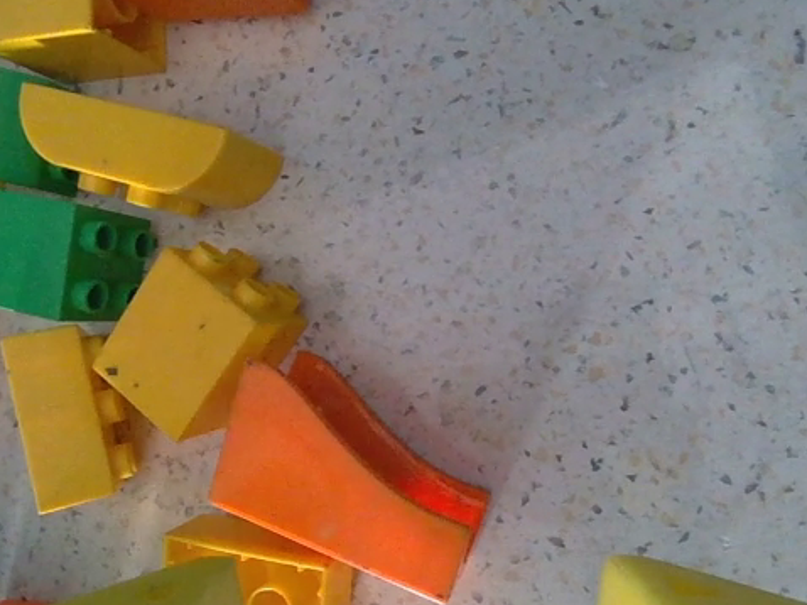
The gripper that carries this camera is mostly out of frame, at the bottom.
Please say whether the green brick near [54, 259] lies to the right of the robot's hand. no
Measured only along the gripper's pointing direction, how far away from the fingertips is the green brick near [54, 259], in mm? 96 millimetres
